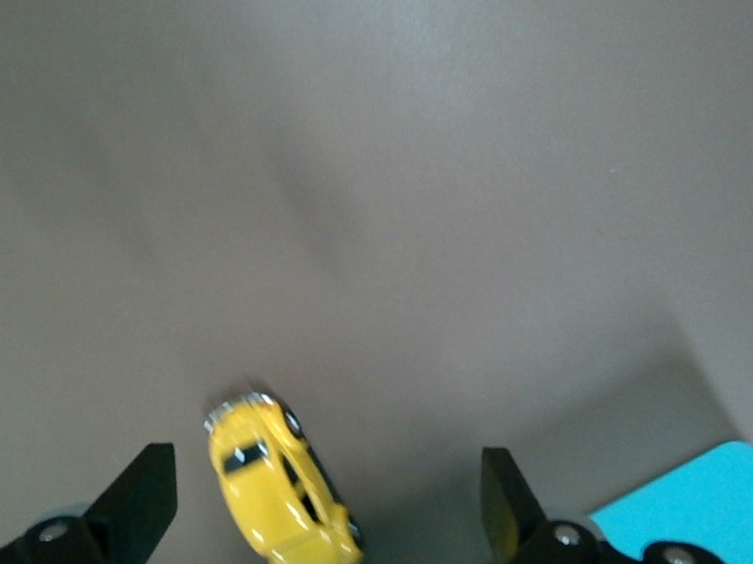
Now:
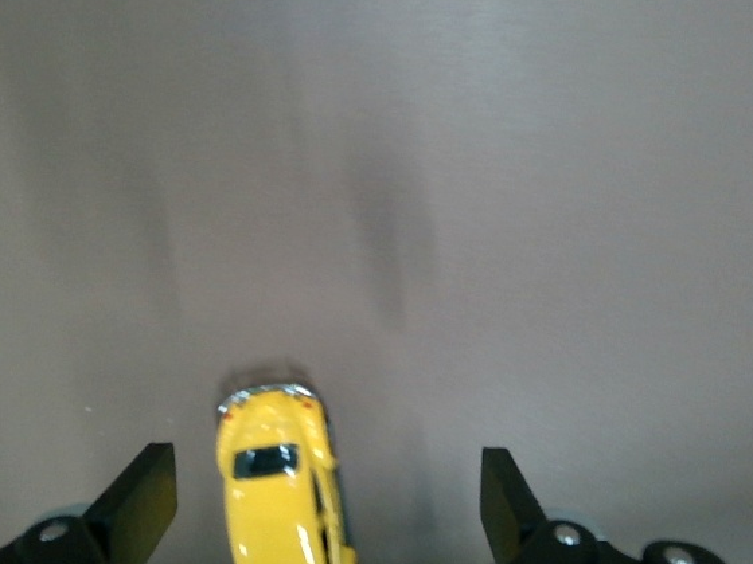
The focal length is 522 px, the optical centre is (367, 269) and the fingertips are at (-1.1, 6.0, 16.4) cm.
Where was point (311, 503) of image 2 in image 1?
[286, 478]
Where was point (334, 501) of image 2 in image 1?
[309, 472]
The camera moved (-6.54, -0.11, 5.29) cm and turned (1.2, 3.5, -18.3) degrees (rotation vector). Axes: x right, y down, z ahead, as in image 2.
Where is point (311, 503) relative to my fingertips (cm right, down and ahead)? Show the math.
Match in image 1: (286, 478)
Lens distortion: small
With the camera's turn undone = (286, 478) rotated by (-1.2, -3.5, 18.3) degrees = (188, 452)
Disparity in x = 188 - 311 = -123 px
Pixels from centre = 188 - 367 = -179 px
Depth = (focal length × move right - pixels from centre × move ahead) / disparity = (522 × (-6.54) - (-179) × 5.29) / (-123) = (-3413.88 - (-946.91)) / (-123) = -2466.97 / (-123) = 20.1 cm
Right of the camera = (x - centre x) × depth / focal length = (311 - 367) × 20.1 / 522 = -2.2 cm
Down from the camera = (y - centre y) × depth / focal length = (503 - 269) × 20.1 / 522 = 9.0 cm
From the fingertips = (right, down, depth) - fingertips = (-2.2, 9.0, 20.1) - (-1.1, 6.0, 16.4) = (-1.1, 3.0, 3.7) cm
Would closing now pinch that exact spot? no
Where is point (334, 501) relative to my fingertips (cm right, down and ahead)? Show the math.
Match in image 1: (309, 472)
Lens distortion: small
With the camera's turn undone = (309, 472) rotated by (-1.2, -3.5, 18.3) degrees = (212, 453)
Disparity in x = 212 - 334 = -122 px
Pixels from centre = 212 - 367 = -155 px
Depth = (focal length × move right - pixels from centre × move ahead) / disparity = (522 × (-6.54) - (-155) × 5.29) / (-122) = (-3413.88 - (-819.95)) / (-122) = -2593.93 / (-122) = 21.3 cm
Right of the camera = (x - centre x) × depth / focal length = (334 - 367) × 21.3 / 522 = -1.3 cm
Down from the camera = (y - centre y) × depth / focal length = (501 - 269) × 21.3 / 522 = 9.5 cm
From the fingertips = (right, down, depth) - fingertips = (-1.3, 9.5, 21.3) - (-1.1, 6.0, 16.4) = (-0.2, 3.5, 4.9) cm
Would closing now pinch that exact spot? no
